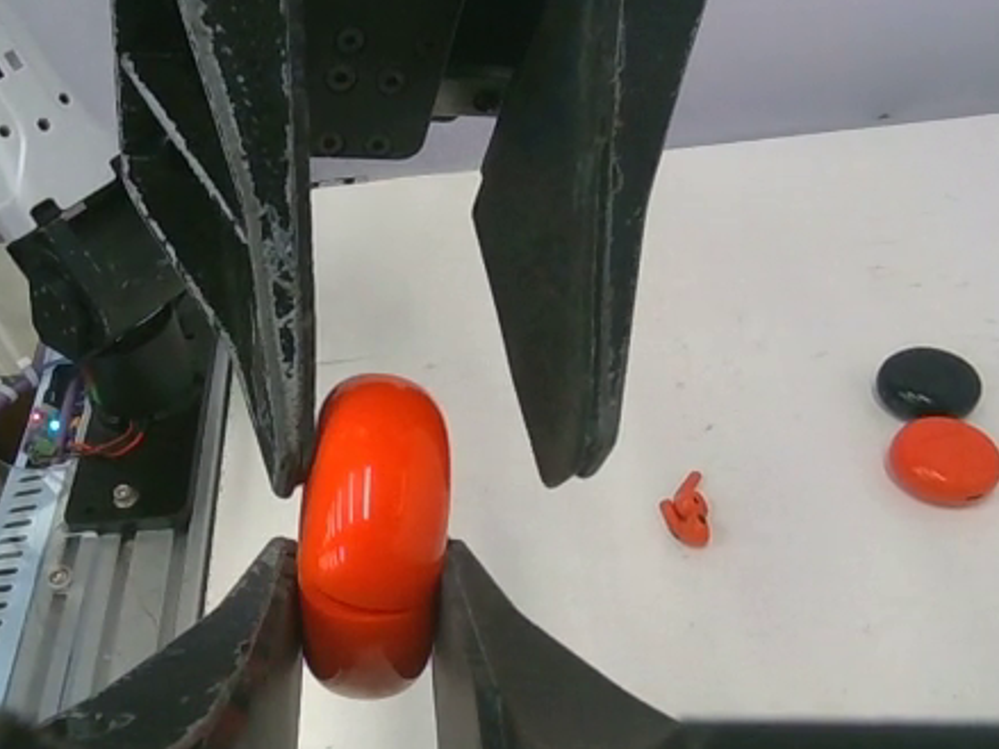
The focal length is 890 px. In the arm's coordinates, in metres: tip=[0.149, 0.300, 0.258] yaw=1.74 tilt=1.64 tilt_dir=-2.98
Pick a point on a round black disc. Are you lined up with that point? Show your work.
Round black disc: pixel (925, 379)
Where the gripper would land if it went straight down: (370, 557)
Error right in the image ≈ 0.266 m
Error up in the image ≈ 0.259 m
Image right, in the arm's axes = (cos(yaw), sin(yaw)) = (cos(1.74), sin(1.74)) = (-0.168, 0.986)
Image up, in the arm's axes = (-sin(yaw), cos(yaw)) = (-0.986, -0.168)
Move = error right * image right + error up * image up = 0.266 * (-0.168, 0.986) + 0.259 * (-0.986, -0.168) = (-0.300, 0.219) m
New position = tip + move = (0.149, 0.300) + (-0.300, 0.219) = (-0.151, 0.519) m
Length of the move = sqrt((-0.300)^2 + 0.219^2) = 0.371 m
Lined up (within 0.02 m)? 0.371 >= 0.02, so no
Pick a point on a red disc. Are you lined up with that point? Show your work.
Red disc: pixel (945, 458)
Where the gripper would land if it went straight down: (370, 557)
Error right in the image ≈ 0.254 m
Error up in the image ≈ 0.203 m
Image right, in the arm's axes = (cos(yaw), sin(yaw)) = (cos(1.74), sin(1.74)) = (-0.168, 0.986)
Image up, in the arm's axes = (-sin(yaw), cos(yaw)) = (-0.986, -0.168)
Move = error right * image right + error up * image up = 0.254 * (-0.168, 0.986) + 0.203 * (-0.986, -0.168) = (-0.243, 0.216) m
New position = tip + move = (0.149, 0.300) + (-0.243, 0.216) = (-0.094, 0.516) m
Length of the move = sqrt((-0.243)^2 + 0.216^2) = 0.325 m
Lined up (within 0.02 m)? 0.325 >= 0.02, so no
